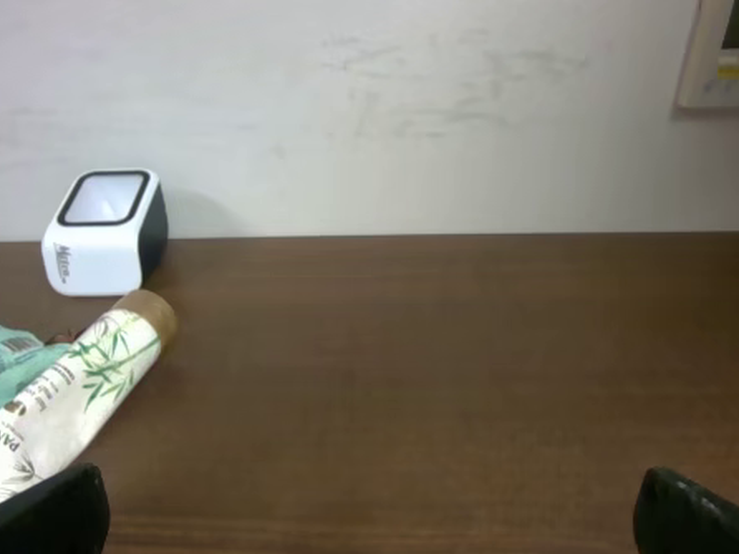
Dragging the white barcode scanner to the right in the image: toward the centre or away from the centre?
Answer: toward the centre
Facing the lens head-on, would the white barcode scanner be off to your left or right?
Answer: right
